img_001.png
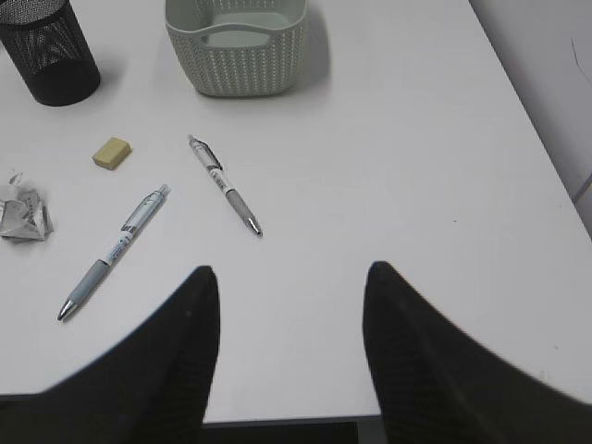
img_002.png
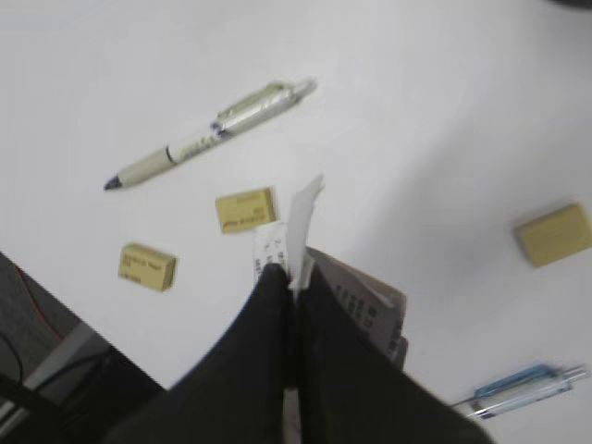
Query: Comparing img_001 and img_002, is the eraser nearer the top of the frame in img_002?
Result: no
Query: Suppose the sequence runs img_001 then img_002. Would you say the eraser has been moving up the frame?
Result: no
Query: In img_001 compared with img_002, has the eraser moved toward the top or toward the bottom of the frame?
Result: toward the top
